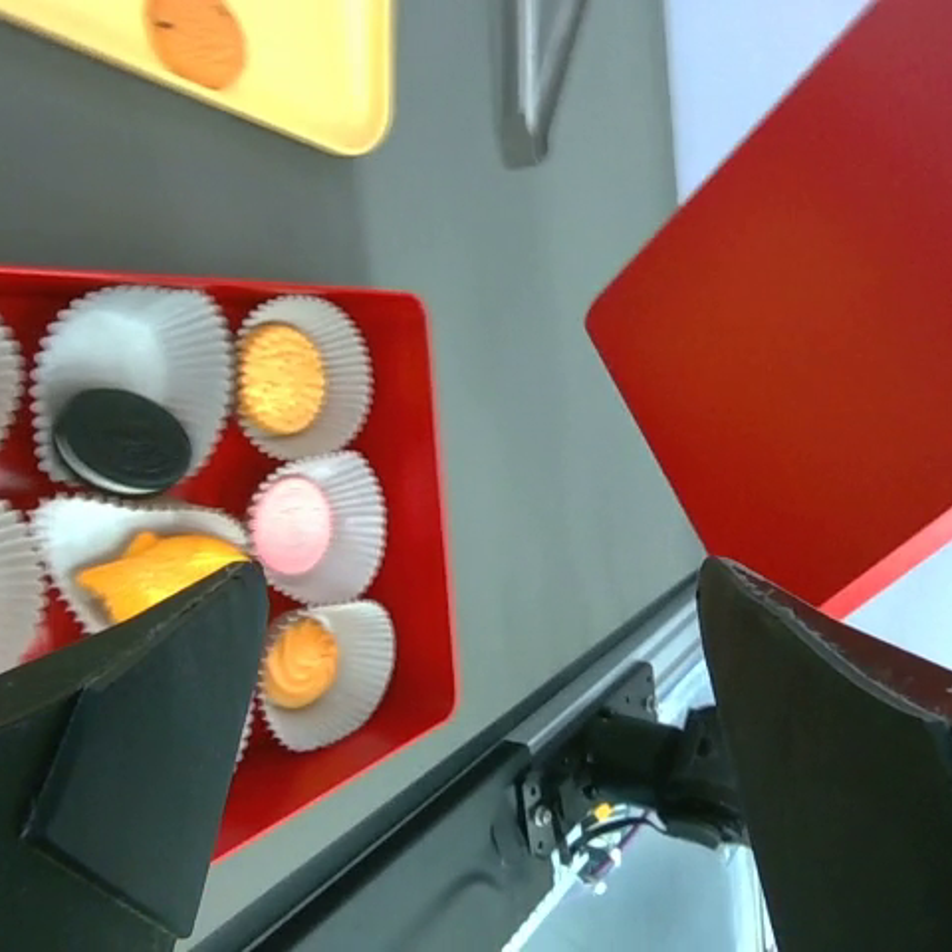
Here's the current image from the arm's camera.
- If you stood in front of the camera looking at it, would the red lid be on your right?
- No.
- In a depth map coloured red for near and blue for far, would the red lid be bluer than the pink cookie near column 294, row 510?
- No.
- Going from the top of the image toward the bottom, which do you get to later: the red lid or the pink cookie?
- The pink cookie.
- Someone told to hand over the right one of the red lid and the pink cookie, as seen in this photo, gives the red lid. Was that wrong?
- No.
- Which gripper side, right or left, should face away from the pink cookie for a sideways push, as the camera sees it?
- Right.
